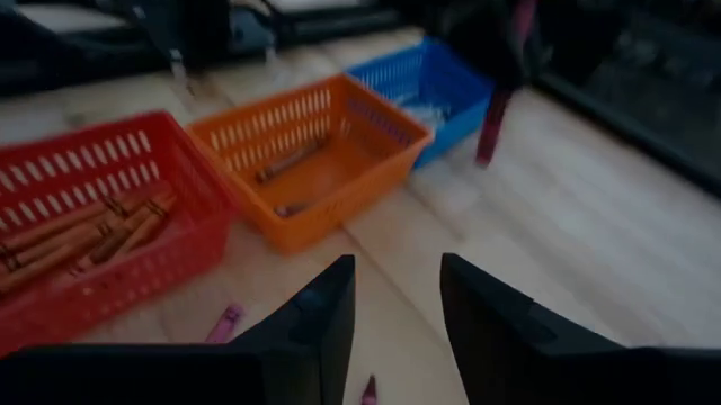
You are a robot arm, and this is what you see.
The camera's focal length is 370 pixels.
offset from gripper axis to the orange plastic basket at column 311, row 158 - 5.9 cm left, 2.2 cm down
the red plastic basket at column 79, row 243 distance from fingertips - 22.2 cm
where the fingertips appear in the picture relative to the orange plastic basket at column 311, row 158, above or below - below
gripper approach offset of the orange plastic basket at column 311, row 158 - 22.8 cm
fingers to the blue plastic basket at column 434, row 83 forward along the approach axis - 35.8 cm
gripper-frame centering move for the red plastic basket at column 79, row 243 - 18.9 cm left, 4.7 cm down
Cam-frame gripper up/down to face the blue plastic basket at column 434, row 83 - up
